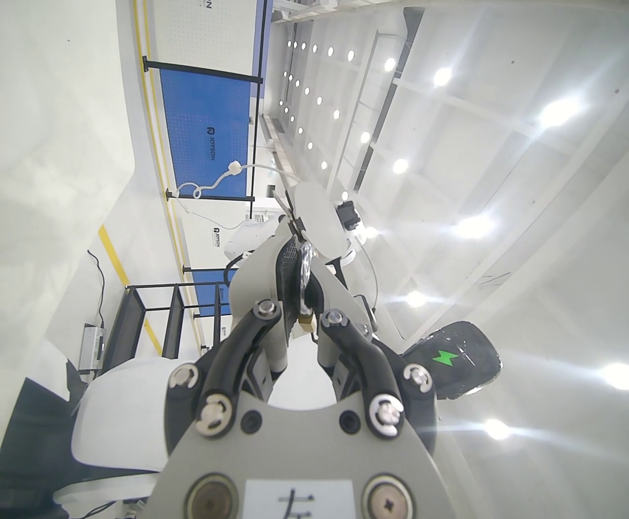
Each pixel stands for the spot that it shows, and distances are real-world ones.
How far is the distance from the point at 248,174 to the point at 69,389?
3.186 metres

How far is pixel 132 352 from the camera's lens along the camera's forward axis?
6.406 feet

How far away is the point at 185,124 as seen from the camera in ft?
8.946

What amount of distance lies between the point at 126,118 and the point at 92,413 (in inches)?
21.96

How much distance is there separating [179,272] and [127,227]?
2.335m

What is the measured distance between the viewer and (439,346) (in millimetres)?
621

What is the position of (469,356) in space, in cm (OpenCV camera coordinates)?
(40.8, 24.1, 56.9)

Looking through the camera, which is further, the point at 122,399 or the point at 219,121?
the point at 219,121

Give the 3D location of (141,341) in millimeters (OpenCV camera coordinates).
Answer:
(-1812, 906, 2514)

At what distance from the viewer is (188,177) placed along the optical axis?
3240mm

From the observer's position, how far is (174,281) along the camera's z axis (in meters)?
3.856

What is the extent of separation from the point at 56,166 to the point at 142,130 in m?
2.860

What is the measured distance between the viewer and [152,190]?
2.806 metres

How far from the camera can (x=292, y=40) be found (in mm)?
9145

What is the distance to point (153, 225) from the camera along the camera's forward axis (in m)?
2.834

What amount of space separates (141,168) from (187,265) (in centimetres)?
249.6

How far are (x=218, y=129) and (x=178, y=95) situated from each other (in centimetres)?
53.1

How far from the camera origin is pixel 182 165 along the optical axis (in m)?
3.101

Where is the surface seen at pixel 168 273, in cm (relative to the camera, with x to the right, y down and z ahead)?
(-210.6, 21.4, 356.6)

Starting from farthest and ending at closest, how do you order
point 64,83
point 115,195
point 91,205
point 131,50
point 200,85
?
point 200,85
point 131,50
point 115,195
point 91,205
point 64,83

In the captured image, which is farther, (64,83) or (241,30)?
(241,30)

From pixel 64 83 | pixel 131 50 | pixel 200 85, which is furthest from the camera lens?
pixel 200 85

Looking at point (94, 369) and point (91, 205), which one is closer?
point (91, 205)
